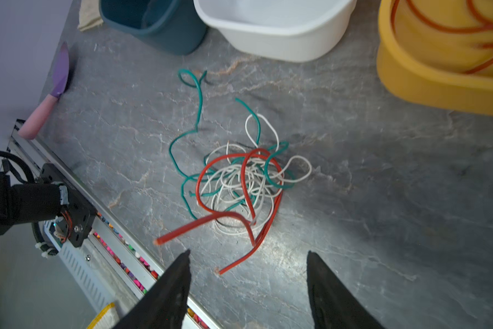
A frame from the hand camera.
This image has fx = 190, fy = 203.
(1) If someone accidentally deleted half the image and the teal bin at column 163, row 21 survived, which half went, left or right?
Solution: right
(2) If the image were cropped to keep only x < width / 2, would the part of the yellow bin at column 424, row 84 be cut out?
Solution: yes
